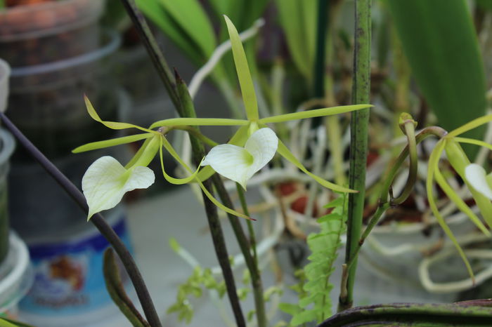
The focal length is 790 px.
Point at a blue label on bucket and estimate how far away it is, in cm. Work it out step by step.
Position in the image: (70, 275)
Opposite edges: (25, 311), (125, 226)
Size in the image = sqrt((125 - 25)^2 + (311 - 226)^2) = 131 px
Actual size: about 13.3 cm
Depth = focal length * actual size / size in the image = 790 * 13.3 / 131 = 80.2 cm
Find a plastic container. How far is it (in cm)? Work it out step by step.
Position in the image: (64, 100)
Opposite edges: (16, 155), (119, 43)
Size in the image = sqrt((119 - 16)^2 + (155 - 43)^2) = 152 px
Actual size: about 15.0 cm
Depth = focal length * actual size / size in the image = 790 * 15.0 / 152 = 78.0 cm
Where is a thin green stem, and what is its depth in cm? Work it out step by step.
Position in the image: (386, 187)
Opposite edges: (341, 286), (431, 126)
Size in the image = sqrt((431 - 341)^2 + (286 - 126)^2) = 184 px
Actual size: about 9.2 cm
Depth = focal length * actual size / size in the image = 790 * 9.2 / 184 = 39.5 cm
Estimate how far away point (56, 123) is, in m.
0.778
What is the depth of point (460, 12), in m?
0.565
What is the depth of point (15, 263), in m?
0.649
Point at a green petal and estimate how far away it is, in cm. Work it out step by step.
Position in the image: (433, 202)
Opposite edges: (436, 144), (474, 282)
Size in the image = sqrt((474 - 436)^2 + (282 - 144)^2) = 143 px
Actual size: about 7.0 cm
Depth = focal length * actual size / size in the image = 790 * 7.0 / 143 = 38.7 cm
